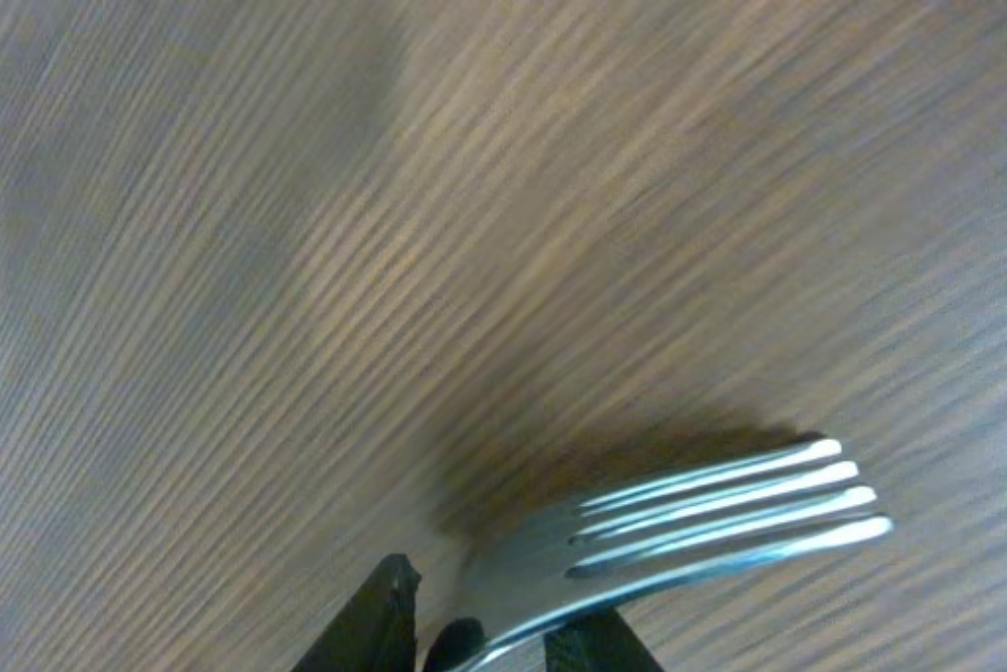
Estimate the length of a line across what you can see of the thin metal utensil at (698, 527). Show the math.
Actual size: about 6.1 cm
Opposite edges: (452, 617), (856, 470)
Size in the image = sqrt((856 - 452)^2 + (617 - 470)^2) = 430 px
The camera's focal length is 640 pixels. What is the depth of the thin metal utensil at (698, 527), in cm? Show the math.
Distance = focal length * actual size / size in the image = 640 * 6.1 / 430 = 9.1 cm
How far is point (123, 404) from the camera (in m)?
0.124
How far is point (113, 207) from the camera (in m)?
0.117
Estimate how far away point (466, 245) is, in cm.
9.5
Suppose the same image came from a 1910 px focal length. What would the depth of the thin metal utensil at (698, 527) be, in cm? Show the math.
Distance = focal length * actual size / size in the image = 1910 * 6.1 / 430 = 27.1 cm
